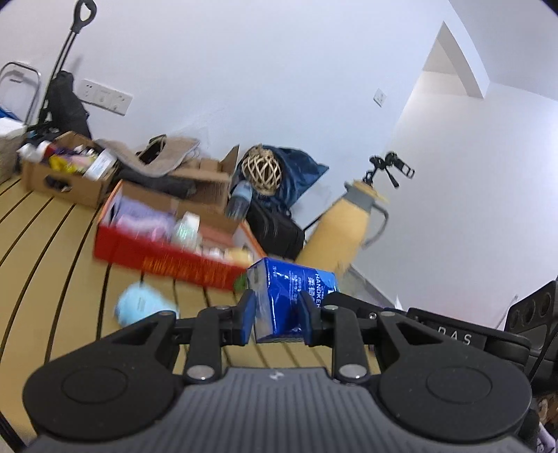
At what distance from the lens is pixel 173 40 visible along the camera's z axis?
2.570ft

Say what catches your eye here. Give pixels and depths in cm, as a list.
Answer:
- slatted wooden table [62,251]: 30.9 cm

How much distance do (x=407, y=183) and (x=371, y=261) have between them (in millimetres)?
849

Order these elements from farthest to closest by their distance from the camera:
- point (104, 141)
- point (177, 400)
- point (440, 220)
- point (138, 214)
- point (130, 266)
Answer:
point (440, 220), point (104, 141), point (138, 214), point (130, 266), point (177, 400)

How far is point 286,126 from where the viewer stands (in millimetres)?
1182

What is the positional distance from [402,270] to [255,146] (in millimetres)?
1764

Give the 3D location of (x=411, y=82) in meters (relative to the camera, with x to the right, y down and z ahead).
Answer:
(0.886, -1.001, 1.350)

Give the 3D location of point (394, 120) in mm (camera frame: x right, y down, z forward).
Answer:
(750, -723, 1437)

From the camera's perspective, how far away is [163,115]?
3.056 feet

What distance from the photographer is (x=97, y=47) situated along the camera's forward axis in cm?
65.1

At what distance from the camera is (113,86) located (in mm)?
775

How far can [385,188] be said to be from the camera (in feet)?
8.094

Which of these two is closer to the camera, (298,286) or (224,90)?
(298,286)

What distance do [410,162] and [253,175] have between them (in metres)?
1.950

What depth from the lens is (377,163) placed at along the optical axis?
1.158 m

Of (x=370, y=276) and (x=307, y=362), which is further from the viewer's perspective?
(x=370, y=276)

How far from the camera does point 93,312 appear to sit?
26.1 centimetres

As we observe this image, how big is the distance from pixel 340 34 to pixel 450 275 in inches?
76.00
